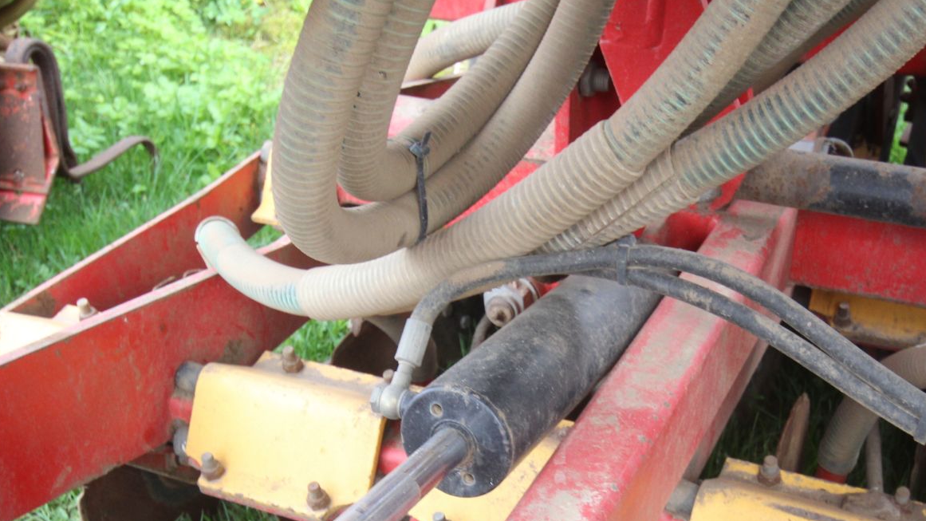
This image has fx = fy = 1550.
Query: How far does the camera sit from the zip tie @ column 419, row 181? (Unit: metres) Answer in JSON.
Result: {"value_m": 1.58}
